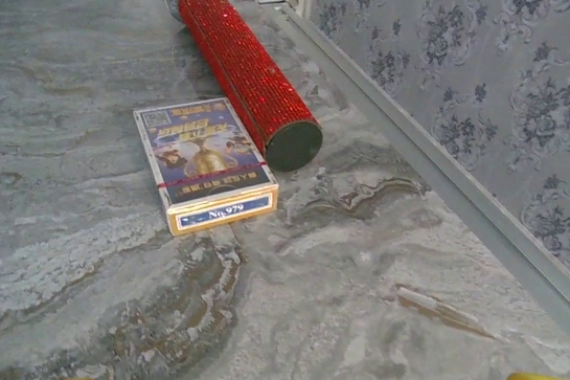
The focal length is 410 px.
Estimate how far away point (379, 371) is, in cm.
17.9
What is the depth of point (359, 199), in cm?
24.5
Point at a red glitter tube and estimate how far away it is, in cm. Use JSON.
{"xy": [277, 118], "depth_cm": 22.7}
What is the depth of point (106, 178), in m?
0.234
